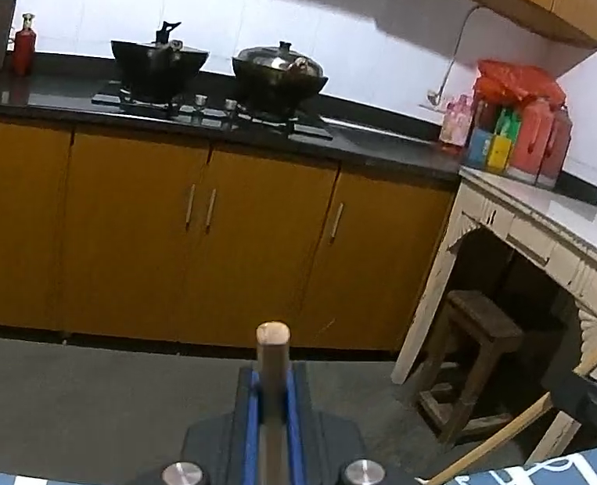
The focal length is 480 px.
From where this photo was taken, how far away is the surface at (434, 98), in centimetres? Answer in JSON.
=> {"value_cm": 198.2}
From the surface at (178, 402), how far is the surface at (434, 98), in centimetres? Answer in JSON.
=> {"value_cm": 159.5}
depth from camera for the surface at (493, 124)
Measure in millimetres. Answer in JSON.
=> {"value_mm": 1970}
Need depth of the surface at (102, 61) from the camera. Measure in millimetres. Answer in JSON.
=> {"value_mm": 1565}
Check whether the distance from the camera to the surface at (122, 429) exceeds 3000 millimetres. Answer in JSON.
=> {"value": false}
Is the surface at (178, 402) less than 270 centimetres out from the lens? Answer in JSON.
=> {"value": true}
